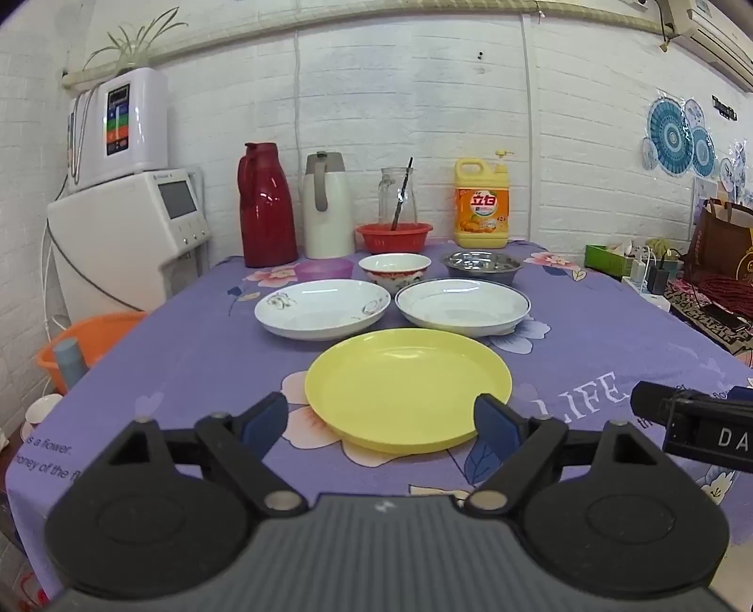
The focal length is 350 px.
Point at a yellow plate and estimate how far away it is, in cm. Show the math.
Pixel: (401, 391)
Edge pixels: (307, 399), (511, 382)
Span in pixels = √((511 − 307)² + (399 − 382)²) = 205 px
True span ≈ 17.6 cm
Depth = focal length × true span ÷ span in pixels = 350 × 17.6 ÷ 205 = 30.0 cm
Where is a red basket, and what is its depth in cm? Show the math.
Pixel: (409, 238)
Edge pixels: (364, 239), (426, 238)
Span in pixels = √((426 − 364)² + (239 − 238)²) = 62 px
True span ≈ 14.6 cm
Depth = focal length × true span ÷ span in pixels = 350 × 14.6 ÷ 62 = 82.4 cm
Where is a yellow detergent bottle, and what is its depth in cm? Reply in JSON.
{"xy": [482, 189], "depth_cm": 83.2}
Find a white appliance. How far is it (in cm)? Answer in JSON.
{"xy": [118, 120], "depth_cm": 56.6}
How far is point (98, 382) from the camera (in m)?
0.310
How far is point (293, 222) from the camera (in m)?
0.834
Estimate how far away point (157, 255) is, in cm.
68.8
